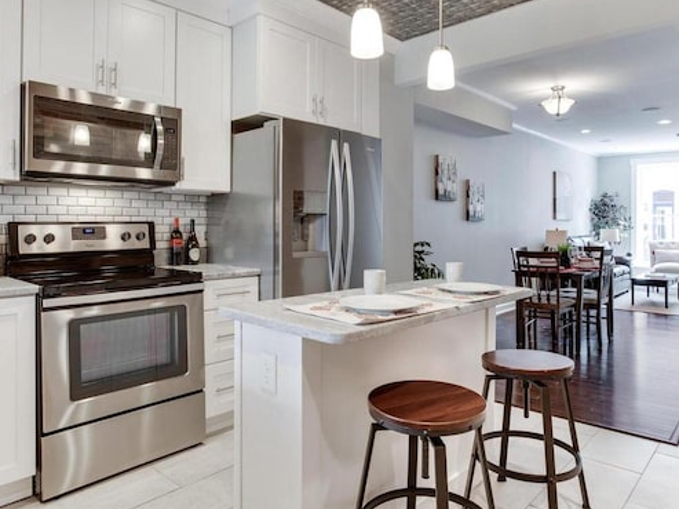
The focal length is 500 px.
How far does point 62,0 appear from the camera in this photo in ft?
8.28

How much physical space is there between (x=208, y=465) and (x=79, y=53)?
220cm

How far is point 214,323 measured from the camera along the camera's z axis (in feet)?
9.54

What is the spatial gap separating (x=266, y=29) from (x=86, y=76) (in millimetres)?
1072

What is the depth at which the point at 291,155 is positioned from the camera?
3.05 m

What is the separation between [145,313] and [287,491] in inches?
51.9

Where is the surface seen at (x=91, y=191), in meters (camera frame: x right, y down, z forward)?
(-1.45, -0.38, 3.02)

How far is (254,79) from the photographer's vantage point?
309 cm

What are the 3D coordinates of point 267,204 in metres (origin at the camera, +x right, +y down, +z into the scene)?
(-0.43, -0.30, 3.06)

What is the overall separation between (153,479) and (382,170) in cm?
246

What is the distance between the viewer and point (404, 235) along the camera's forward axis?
13.3 feet

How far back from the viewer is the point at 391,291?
217cm

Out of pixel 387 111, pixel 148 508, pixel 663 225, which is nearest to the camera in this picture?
pixel 148 508

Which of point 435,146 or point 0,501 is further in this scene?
point 435,146

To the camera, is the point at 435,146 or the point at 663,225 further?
the point at 663,225

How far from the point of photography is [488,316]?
7.91ft

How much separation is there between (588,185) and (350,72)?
8018 millimetres

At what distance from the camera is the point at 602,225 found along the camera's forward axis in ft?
32.7

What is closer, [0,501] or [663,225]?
[0,501]

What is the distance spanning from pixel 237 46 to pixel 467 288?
2.19 meters

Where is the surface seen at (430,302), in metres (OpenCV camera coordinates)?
(0.34, 0.18, 1.85)

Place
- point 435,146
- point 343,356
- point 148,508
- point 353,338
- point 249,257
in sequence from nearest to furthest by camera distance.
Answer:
point 353,338 → point 343,356 → point 148,508 → point 249,257 → point 435,146

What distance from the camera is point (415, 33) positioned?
3710 millimetres
